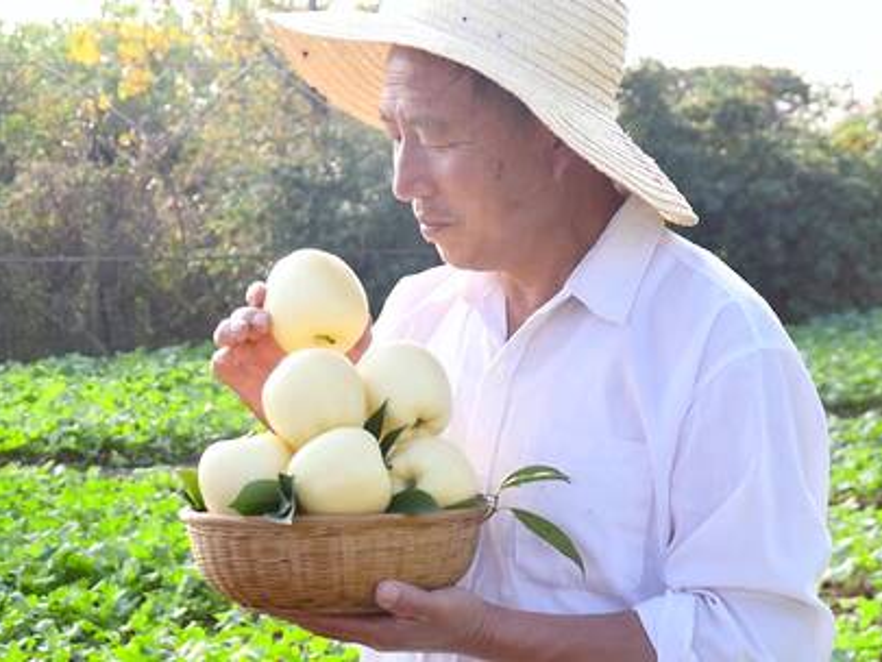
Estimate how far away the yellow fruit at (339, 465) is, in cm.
165.9
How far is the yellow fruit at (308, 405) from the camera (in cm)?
175.2
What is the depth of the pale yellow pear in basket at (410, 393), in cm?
177.9
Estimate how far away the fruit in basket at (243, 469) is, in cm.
172.5
